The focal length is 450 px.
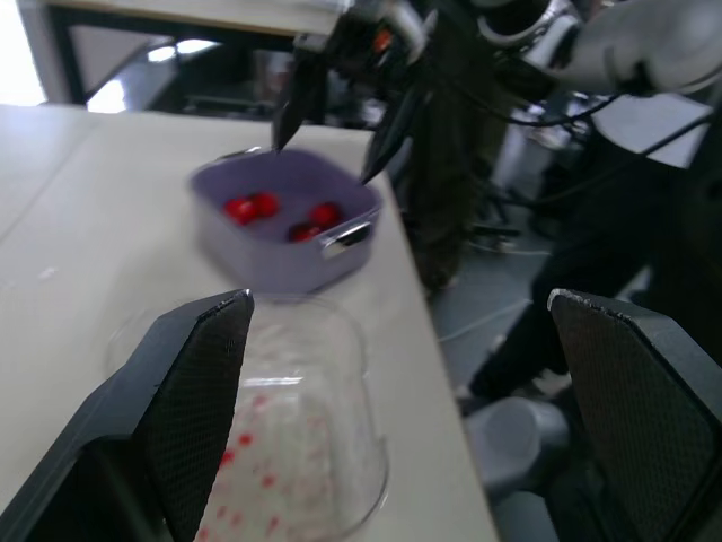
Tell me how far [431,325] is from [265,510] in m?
0.210

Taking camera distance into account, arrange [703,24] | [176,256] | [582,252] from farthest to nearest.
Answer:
[582,252] > [176,256] > [703,24]

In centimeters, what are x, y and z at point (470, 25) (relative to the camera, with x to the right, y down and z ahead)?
(9.3, -21.7, 38.8)

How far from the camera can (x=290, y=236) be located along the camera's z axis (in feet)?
1.434

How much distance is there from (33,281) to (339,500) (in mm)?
314

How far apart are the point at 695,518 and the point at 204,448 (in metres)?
0.073

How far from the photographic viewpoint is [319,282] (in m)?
0.407

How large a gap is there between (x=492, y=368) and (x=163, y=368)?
114.5 centimetres

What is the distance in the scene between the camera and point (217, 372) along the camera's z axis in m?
0.079

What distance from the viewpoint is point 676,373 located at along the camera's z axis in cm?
6.4

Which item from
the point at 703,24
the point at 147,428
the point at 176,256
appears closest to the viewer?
the point at 147,428

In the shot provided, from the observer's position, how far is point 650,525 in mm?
67

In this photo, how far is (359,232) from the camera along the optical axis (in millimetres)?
389

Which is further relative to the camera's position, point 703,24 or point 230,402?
point 703,24

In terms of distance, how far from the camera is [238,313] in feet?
0.297

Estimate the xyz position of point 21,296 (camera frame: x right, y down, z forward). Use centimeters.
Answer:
(-28.1, 2.0, 35.9)

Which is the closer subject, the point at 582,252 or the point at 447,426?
the point at 447,426

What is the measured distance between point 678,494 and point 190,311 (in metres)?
0.082

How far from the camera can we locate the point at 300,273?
0.376 m

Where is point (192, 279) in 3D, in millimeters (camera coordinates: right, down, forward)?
(-155, 7, 398)

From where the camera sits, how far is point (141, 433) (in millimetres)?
57

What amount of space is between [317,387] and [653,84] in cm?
33.5

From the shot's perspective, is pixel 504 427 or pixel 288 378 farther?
pixel 504 427
